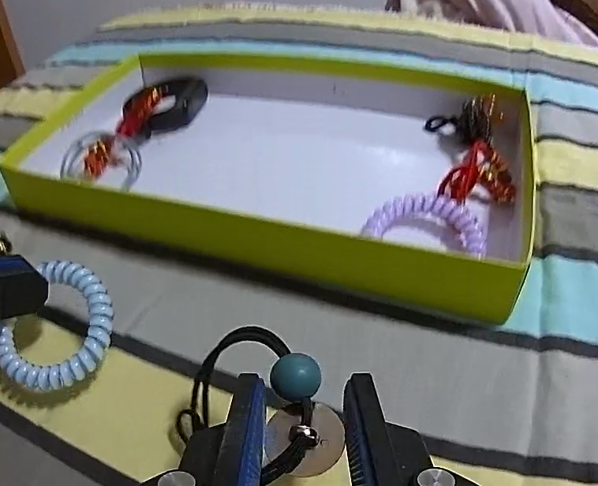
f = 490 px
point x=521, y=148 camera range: 0.24 meters
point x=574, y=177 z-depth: 0.24 meters
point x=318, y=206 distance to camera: 0.24 meters
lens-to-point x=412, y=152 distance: 0.27 meters
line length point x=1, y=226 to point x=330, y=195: 0.20 meters
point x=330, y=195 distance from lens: 0.25 meters
